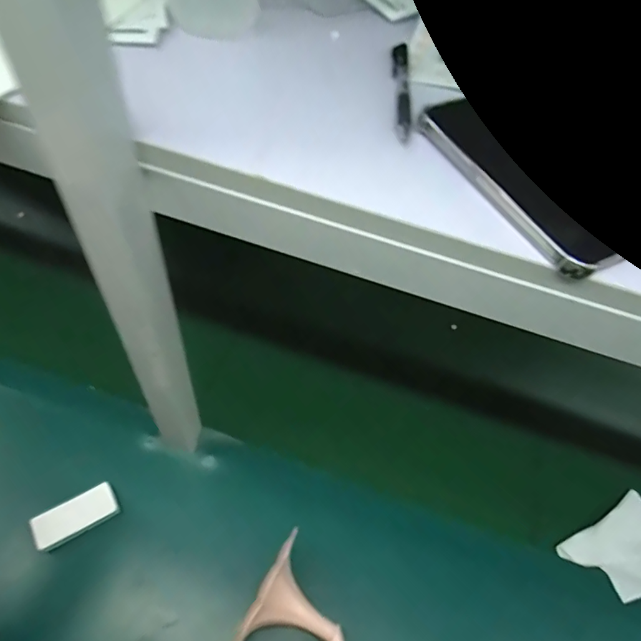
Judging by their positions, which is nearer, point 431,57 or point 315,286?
point 431,57

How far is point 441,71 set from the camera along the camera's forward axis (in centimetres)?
41.0

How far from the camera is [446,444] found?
0.724m

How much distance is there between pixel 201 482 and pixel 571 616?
0.496 m

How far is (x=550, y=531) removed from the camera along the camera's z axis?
2.121ft

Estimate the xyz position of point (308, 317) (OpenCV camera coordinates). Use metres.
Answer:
(-0.018, -0.004, 0.692)

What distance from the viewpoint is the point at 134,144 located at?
30.5cm

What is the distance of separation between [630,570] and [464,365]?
1.102ft

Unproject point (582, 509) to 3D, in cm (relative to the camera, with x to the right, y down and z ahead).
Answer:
(36.9, 26.6, 66.1)

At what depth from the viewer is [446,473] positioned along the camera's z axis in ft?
2.330

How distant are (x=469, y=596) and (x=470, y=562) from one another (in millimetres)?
42

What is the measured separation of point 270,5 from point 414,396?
0.551 m

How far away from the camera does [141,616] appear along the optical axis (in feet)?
1.871

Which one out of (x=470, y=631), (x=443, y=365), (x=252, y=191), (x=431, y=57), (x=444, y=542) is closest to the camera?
(x=252, y=191)

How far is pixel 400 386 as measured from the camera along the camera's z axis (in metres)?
0.742

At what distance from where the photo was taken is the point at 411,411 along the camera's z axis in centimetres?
73.9

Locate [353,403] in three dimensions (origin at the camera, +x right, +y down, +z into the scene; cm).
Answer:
(5.1, 13.0, 73.0)

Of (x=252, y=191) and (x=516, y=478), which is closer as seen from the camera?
(x=252, y=191)

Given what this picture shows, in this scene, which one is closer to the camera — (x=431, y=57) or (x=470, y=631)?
(x=431, y=57)

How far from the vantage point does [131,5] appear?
37.9 cm

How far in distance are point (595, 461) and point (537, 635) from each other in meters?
0.250

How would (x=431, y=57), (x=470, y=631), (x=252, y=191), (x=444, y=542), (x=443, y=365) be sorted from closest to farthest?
(x=252, y=191), (x=431, y=57), (x=470, y=631), (x=444, y=542), (x=443, y=365)

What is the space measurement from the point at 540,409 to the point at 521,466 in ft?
0.303
